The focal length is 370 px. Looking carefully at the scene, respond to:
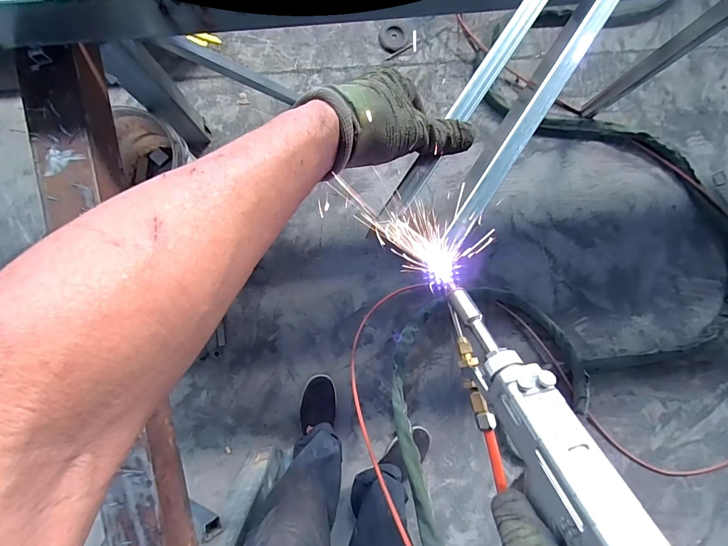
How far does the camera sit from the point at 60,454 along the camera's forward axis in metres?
0.14

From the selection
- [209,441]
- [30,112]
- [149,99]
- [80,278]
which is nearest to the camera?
[80,278]

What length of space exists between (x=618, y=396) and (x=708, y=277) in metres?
0.50

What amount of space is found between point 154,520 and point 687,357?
5.058 feet

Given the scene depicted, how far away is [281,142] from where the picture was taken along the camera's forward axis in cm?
23.1

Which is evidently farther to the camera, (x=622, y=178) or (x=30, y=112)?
(x=622, y=178)

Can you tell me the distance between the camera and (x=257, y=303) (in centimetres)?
115.2

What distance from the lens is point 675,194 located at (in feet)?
4.02

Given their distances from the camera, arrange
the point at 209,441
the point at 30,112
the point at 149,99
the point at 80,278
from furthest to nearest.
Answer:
1. the point at 209,441
2. the point at 149,99
3. the point at 30,112
4. the point at 80,278

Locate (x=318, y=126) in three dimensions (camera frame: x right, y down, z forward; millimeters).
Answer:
(-31, -100, 251)

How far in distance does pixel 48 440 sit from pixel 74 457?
1.8cm

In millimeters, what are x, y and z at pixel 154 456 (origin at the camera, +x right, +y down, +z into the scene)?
(-294, 258, 518)

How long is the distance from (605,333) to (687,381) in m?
0.33

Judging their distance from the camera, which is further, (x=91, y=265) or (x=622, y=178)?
(x=622, y=178)

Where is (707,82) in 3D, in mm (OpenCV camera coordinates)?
(1147, -637, 1236)

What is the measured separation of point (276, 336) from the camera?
1.16m

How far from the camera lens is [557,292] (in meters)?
1.22

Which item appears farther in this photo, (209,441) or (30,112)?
(209,441)

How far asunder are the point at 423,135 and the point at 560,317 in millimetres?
1111

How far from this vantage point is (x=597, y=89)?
1.22 metres

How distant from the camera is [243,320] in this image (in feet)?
3.79

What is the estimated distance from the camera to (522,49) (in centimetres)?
84.2

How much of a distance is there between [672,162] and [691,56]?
1.217 ft
